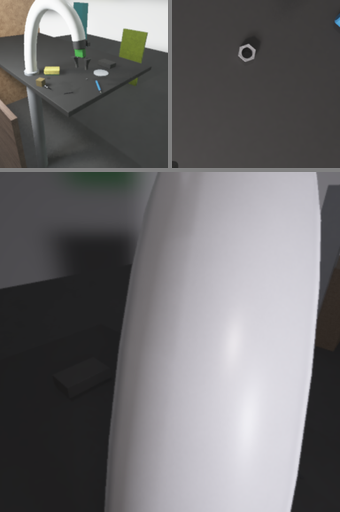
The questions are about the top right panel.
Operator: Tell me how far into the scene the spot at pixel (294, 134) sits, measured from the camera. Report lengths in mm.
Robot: The camera is 209 mm from the spot at pixel (294, 134).
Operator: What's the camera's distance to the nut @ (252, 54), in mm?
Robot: Somewhere near 195 mm.
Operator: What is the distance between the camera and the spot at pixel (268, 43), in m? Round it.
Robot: Roughly 0.20 m.
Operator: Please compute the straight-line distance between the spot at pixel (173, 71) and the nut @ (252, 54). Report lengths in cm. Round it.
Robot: approx 5 cm
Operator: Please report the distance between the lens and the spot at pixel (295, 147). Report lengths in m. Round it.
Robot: Its depth is about 0.21 m.
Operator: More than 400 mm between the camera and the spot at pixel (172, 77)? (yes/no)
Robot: No
